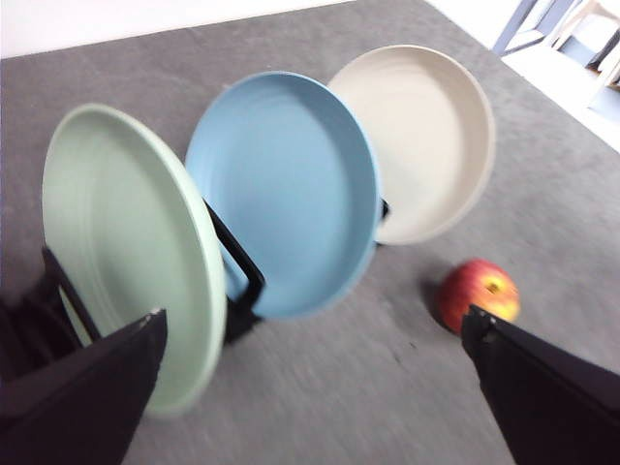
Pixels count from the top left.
**Question:** From the camera, how far is the surface at [248, 431], in inches? Leave out the unit.
**Answer:** 14.0

**Question:** Depth estimate for the surface at [188, 272], please. Report lengths in inches. Leave out the unit.
**Answer:** 10.8

**Question:** Tell me the distance between the surface at [248, 431] and the surface at [399, 197]. Report lengths in inches. Leave out the unit.
**Answer:** 10.6

**Question:** Where along the depth axis is the surface at [77, 371], counting from the camera, in inches? Leave out the unit.
**Answer:** 3.6

**Question:** Need the farther of the surface at [376, 175] and the surface at [399, 197] from the camera.
**Answer:** surface at [399, 197]

**Question:** Give me the depth of the surface at [152, 260]. Report lengths in inches. Leave out the unit.
**Answer:** 12.1

**Question:** What is the depth value of the surface at [371, 158], in inches? Leave out the unit.
**Answer:** 12.4

